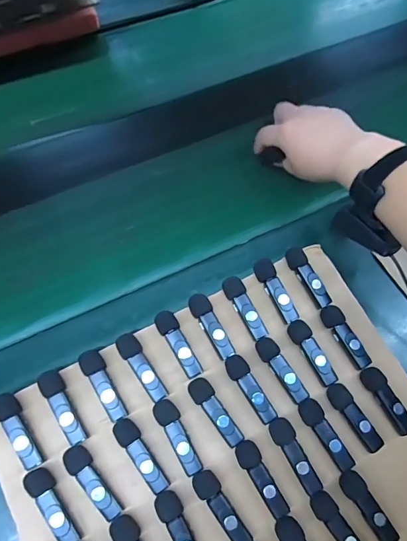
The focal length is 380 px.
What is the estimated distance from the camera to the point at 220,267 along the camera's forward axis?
43.5 centimetres

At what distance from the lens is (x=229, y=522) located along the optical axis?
0.277 metres

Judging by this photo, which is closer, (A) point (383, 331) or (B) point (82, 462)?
(B) point (82, 462)

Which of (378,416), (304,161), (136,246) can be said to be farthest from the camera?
(136,246)

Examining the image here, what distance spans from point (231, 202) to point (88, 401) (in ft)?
0.917

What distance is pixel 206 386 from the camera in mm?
320

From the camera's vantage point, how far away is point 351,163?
0.366m

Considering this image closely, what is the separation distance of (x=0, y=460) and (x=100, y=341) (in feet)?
0.443

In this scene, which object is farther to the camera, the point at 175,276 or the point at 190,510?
the point at 175,276

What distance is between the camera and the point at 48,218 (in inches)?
18.14

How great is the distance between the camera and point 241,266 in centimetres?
42.7

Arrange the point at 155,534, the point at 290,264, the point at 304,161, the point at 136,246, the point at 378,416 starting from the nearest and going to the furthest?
the point at 155,534
the point at 378,416
the point at 290,264
the point at 304,161
the point at 136,246

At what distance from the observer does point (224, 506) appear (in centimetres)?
28.2

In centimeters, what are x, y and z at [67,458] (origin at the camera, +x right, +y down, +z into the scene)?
(-10.7, 15.0, 29.4)

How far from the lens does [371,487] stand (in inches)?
11.75

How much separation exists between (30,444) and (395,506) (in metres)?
0.305

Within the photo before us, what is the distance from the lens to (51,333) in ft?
1.338

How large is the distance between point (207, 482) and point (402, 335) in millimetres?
269

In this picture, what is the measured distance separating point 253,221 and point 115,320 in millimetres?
198

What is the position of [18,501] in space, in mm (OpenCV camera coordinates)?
(-149, 187, 296)

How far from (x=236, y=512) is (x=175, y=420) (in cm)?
9.0

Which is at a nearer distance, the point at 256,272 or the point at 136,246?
the point at 256,272

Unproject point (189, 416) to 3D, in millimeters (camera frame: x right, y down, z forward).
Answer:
(-12, 127, 317)
